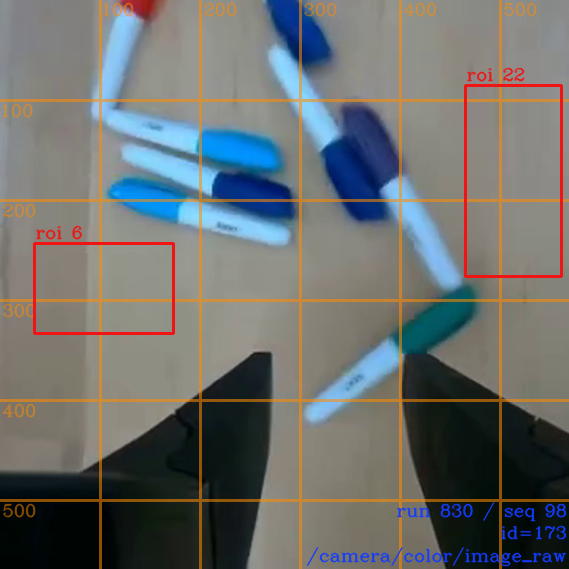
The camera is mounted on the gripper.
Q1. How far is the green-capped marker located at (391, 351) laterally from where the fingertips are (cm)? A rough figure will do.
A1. right: 3 cm

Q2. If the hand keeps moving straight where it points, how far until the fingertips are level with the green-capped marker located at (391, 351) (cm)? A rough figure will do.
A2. around 9 cm

